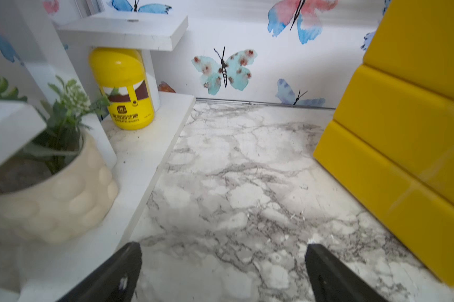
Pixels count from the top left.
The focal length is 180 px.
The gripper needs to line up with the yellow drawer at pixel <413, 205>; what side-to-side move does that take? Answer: 20.9cm right
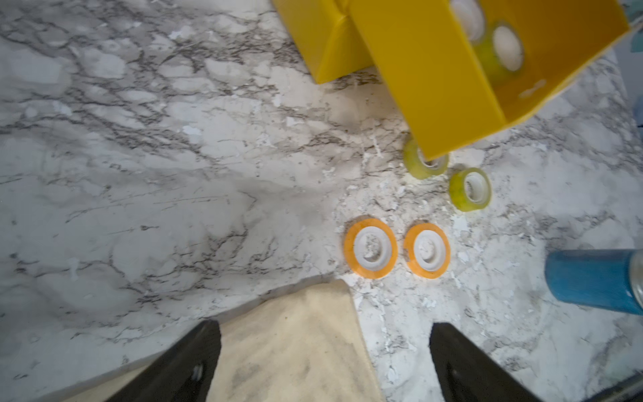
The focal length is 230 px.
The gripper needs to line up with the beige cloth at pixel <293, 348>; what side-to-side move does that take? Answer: 2.5cm left
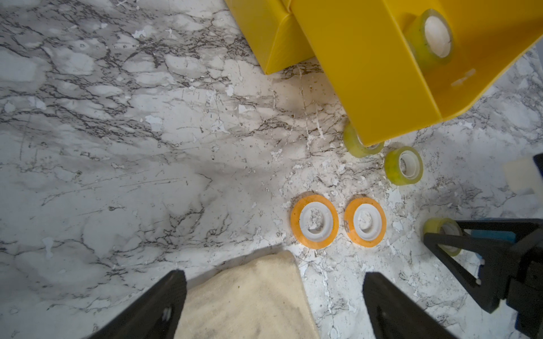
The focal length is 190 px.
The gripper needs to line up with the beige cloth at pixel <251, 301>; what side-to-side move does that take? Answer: 2.1cm left
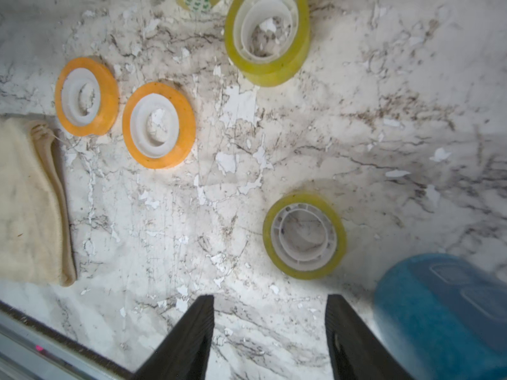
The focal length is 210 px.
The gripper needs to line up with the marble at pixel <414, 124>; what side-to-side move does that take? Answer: 8.0cm right
